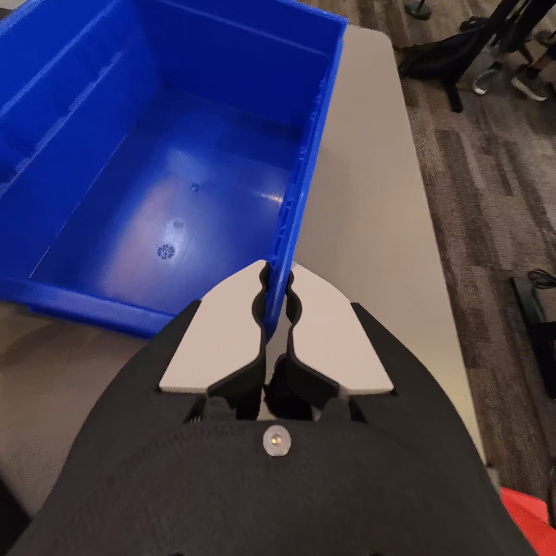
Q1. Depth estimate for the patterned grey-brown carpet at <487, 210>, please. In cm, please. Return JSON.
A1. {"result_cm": 136.0}

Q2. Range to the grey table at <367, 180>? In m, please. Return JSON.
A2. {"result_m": 0.282}

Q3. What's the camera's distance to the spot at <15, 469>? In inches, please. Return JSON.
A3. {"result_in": 6.0}

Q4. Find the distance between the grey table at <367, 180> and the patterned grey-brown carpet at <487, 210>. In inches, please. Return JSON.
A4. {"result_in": 62.0}

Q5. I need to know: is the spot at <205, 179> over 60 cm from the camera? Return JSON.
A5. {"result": false}

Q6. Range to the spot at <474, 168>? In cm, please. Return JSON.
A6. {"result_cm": 147.4}

